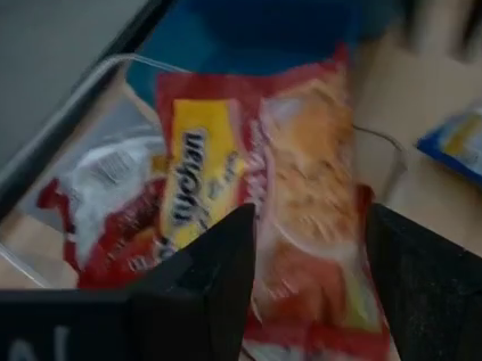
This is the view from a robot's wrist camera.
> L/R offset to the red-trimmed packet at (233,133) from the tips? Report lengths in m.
Approximately 0.038 m left.
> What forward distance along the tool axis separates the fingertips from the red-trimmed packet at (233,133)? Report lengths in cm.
10.0 cm more.
